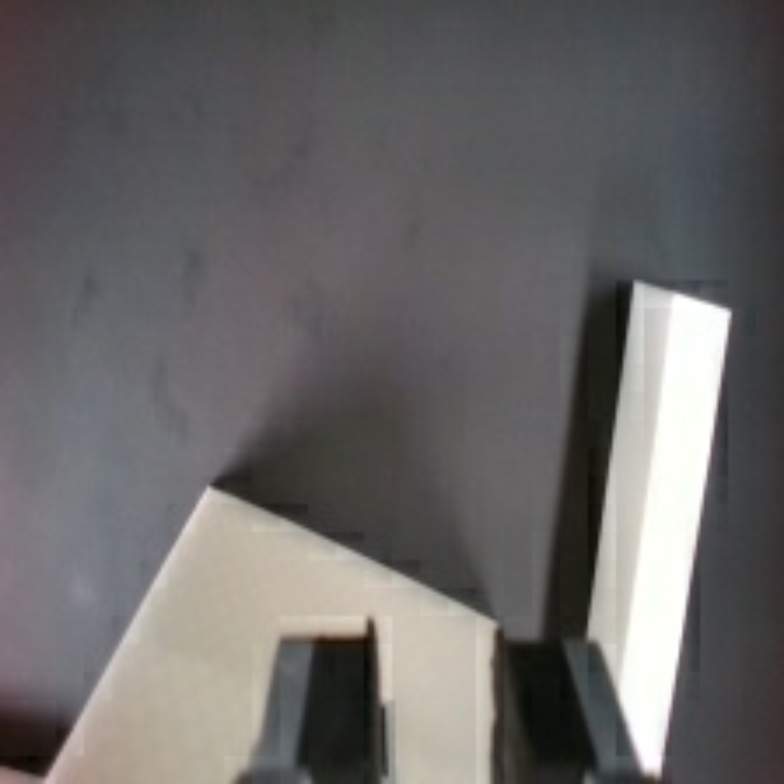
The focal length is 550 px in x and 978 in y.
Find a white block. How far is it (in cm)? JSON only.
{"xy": [673, 362], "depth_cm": 18.9}
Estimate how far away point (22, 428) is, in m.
0.210
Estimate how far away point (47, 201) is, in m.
0.202
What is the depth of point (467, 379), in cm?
21.6
